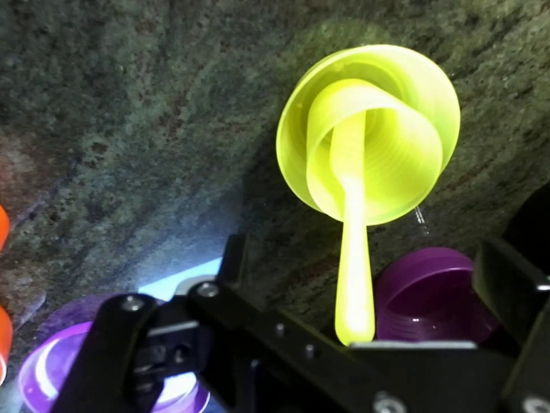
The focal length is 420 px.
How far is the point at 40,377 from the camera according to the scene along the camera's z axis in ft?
1.420

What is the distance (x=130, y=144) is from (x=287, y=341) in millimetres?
259

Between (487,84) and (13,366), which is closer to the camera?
(487,84)

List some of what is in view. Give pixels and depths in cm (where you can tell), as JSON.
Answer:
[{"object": "cup", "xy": [398, 163], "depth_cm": 28.1}, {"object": "bowl", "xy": [441, 91], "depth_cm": 26.0}, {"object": "knife", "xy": [355, 275]}]

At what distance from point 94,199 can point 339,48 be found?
0.716 feet

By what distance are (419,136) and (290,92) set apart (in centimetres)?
9.5

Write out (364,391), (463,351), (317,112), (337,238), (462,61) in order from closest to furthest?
1. (364,391)
2. (463,351)
3. (317,112)
4. (462,61)
5. (337,238)

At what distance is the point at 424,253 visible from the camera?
375 mm

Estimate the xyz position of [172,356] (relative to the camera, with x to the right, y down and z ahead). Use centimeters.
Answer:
(-2.8, 4.0, 11.3)

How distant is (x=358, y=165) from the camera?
10.51 inches

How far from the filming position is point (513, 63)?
0.987 feet

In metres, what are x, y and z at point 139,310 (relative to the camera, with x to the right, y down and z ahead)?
(-0.034, 0.026, 0.105)

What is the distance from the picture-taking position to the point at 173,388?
0.472m

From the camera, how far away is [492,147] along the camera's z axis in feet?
1.105

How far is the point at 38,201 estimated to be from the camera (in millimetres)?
331

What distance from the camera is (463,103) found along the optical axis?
31.5 centimetres

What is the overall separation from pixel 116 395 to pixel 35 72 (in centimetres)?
26.7
